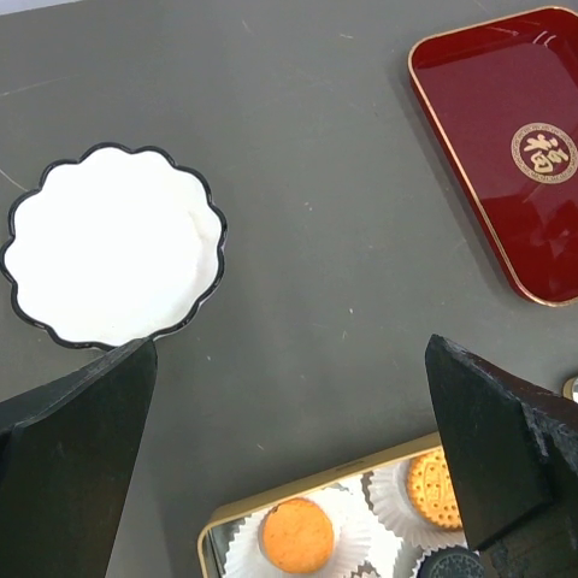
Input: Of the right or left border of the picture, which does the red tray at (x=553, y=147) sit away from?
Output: Left.
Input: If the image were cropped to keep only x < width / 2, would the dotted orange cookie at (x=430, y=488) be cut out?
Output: Yes.
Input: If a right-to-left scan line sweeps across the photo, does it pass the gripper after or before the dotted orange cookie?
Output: After.
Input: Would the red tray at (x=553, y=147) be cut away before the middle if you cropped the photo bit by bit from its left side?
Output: No.
